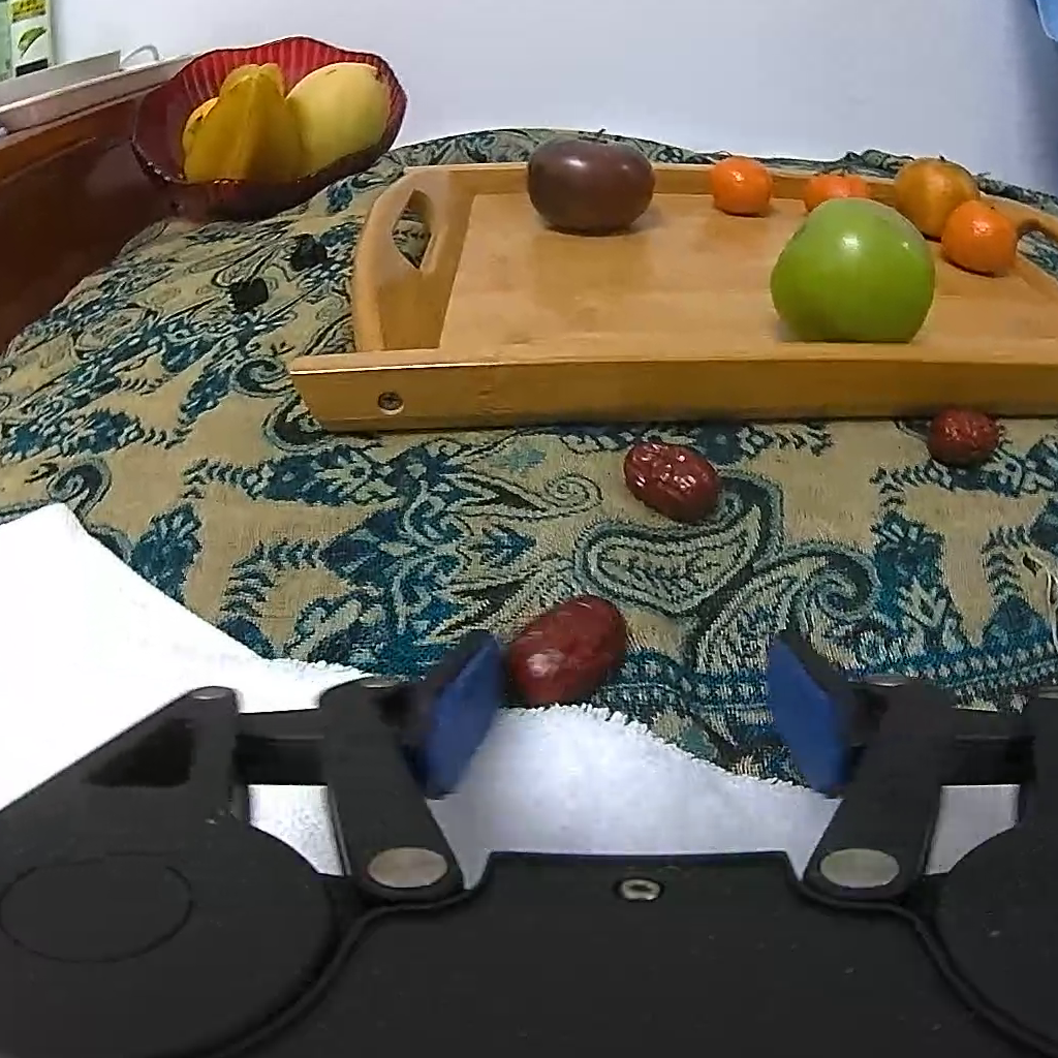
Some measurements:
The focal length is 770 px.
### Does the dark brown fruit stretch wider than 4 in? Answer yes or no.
no

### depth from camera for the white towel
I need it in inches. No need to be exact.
6 in.

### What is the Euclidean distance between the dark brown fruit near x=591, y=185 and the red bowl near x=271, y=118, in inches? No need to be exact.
Around 10 in.

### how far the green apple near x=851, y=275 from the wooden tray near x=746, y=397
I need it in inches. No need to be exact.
About 2 in.

